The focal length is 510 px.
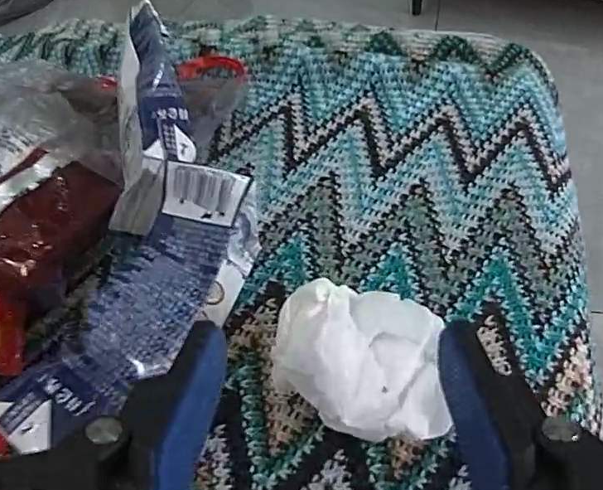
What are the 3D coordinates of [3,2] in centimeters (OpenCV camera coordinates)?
(-128.8, -98.6, 170.8)

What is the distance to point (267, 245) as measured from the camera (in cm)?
22.6

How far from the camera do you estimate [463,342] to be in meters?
0.107

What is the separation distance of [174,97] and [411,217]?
0.119 metres

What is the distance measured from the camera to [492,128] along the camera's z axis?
0.818ft

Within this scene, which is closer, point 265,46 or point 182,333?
point 182,333

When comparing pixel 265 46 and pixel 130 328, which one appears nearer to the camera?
pixel 130 328

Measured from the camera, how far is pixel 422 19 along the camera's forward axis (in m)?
1.237

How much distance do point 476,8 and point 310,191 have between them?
1.278 metres

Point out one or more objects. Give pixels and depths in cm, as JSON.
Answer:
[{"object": "torn blue carton", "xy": [124, 328], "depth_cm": 15.6}, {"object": "crumpled white tissue", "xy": [364, 361], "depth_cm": 15.7}]

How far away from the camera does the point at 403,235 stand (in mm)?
216

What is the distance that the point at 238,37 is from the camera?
12.93 inches

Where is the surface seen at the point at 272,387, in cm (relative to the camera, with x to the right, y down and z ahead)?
(-1.1, 5.3, 18.3)

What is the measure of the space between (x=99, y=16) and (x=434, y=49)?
1.678 metres

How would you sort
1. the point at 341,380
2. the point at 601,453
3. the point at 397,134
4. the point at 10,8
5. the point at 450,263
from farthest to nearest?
the point at 10,8
the point at 397,134
the point at 450,263
the point at 341,380
the point at 601,453

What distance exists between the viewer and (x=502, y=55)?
28.4 cm

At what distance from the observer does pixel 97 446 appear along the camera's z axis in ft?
0.250

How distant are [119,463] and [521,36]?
1344mm
